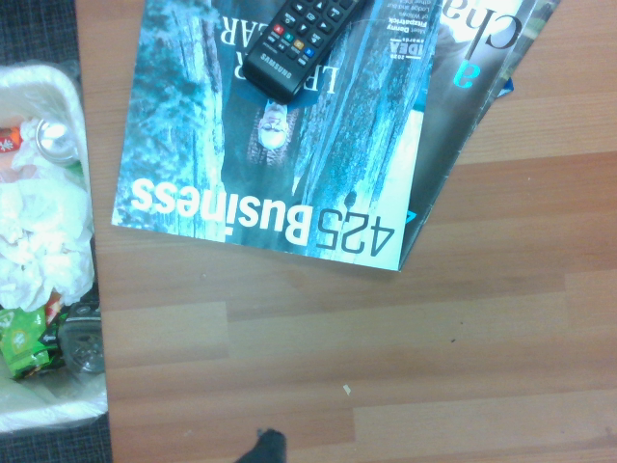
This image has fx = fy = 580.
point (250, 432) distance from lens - 0.428 m
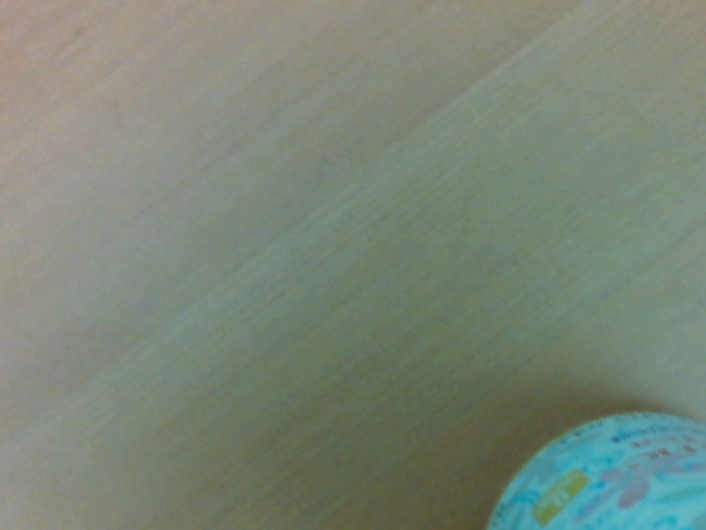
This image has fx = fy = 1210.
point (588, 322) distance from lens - 0.202 m
